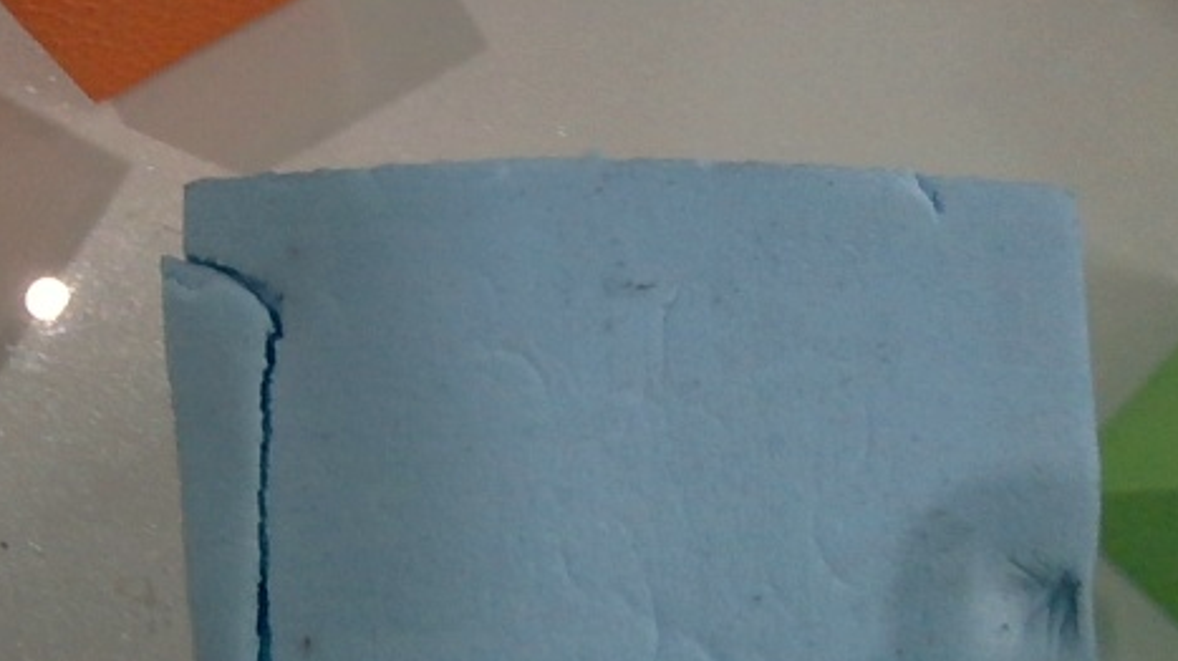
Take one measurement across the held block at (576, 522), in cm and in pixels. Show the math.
Physical span ≈ 5.8 cm
Edges: (185, 522), (1098, 522)
Apparent span = 1098 − 185 = 913 px
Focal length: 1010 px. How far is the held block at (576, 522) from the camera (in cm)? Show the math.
Distance from the camera = focal length × physical span / apparent span = 1010 × 5.8 / 913 = 6.4 cm
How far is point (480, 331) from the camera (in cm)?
6.2
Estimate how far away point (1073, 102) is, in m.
0.219
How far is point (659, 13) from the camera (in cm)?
22.5
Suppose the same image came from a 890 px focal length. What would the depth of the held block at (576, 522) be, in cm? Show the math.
Distance from the camera = focal length × physical span / apparent span = 890 × 5.8 / 913 = 5.7 cm
